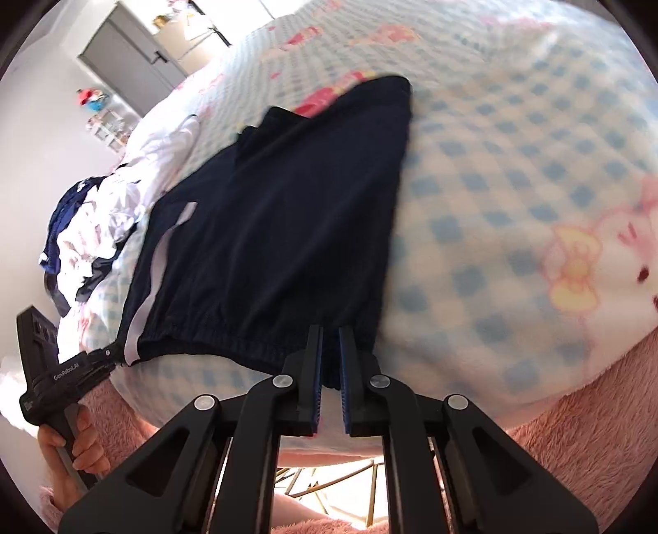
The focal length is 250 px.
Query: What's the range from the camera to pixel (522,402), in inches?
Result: 3.1 in
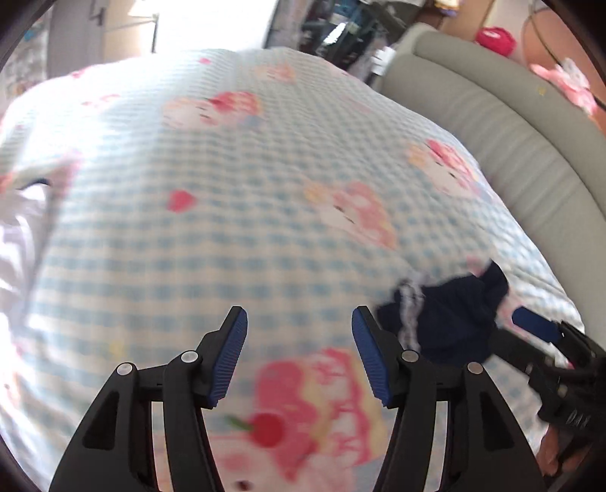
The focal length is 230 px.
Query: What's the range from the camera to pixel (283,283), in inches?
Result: 9.4 in
